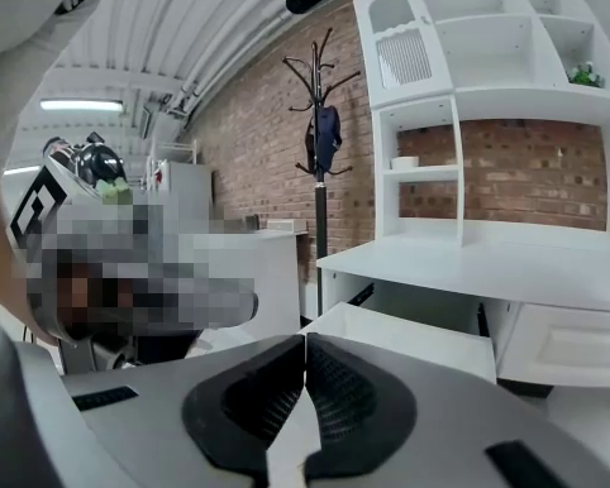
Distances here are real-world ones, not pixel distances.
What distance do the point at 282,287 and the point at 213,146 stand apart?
6.125 feet

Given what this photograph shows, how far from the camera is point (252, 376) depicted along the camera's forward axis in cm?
6.8

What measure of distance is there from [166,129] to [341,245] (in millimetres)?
3280

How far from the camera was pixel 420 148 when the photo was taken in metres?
0.781

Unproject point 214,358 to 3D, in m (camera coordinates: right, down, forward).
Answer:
(-0.040, 0.051, 0.073)

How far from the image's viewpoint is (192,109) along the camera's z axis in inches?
88.01

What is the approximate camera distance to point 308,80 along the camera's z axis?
1.105 metres

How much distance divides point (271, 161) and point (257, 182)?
0.772 feet

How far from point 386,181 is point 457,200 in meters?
0.383

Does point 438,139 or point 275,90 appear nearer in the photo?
point 438,139

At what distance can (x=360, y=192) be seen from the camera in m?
1.029

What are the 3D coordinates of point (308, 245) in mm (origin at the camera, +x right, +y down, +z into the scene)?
(22, 13, 1306)

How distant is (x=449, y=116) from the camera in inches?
23.28

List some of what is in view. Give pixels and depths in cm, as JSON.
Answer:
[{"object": "red brick wall", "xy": [263, 154], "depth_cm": 147.0}]

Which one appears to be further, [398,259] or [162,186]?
[162,186]

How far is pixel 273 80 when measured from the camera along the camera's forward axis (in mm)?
1292

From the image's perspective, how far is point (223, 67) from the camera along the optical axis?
144.5 cm

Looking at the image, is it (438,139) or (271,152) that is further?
(271,152)
